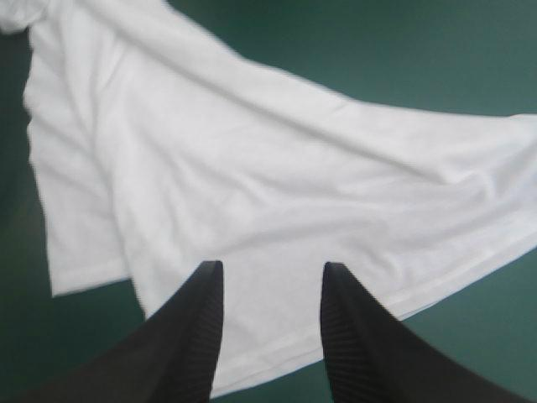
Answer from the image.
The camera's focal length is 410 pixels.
Input: In which lateral direction, left or right, does the T-shirt at (x=252, y=168) sit relative to the gripper?
Output: left
Input: Still short of the T-shirt at (x=252, y=168) after the jaws advance 30 centimetres straight ahead? Yes or no?
Output: no
